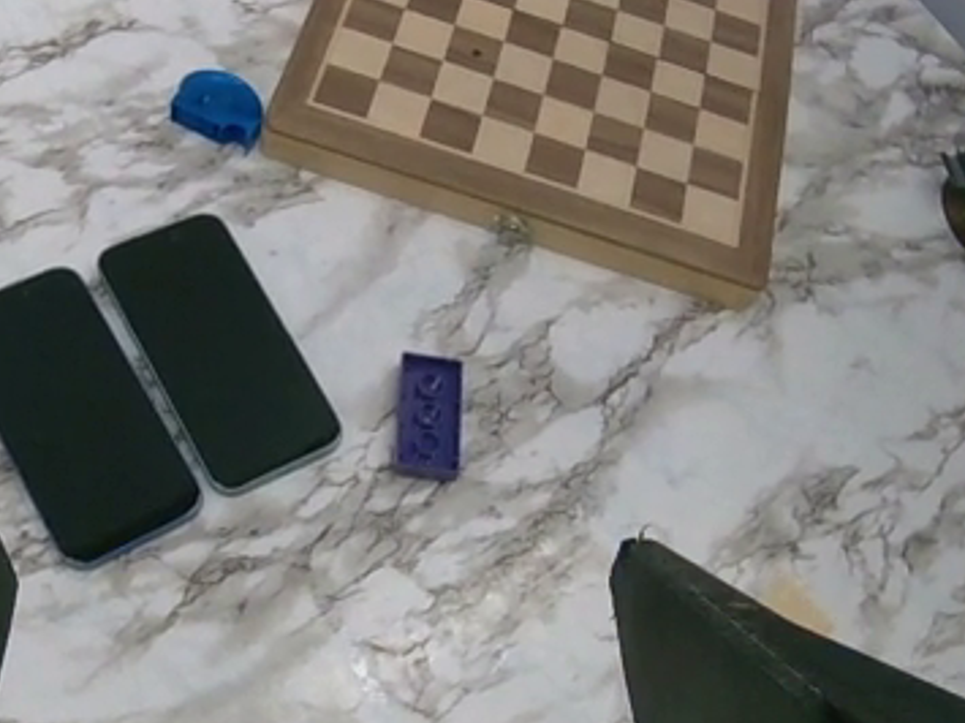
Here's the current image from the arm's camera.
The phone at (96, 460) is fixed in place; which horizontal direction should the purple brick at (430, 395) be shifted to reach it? Left.
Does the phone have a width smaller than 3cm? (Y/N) N.
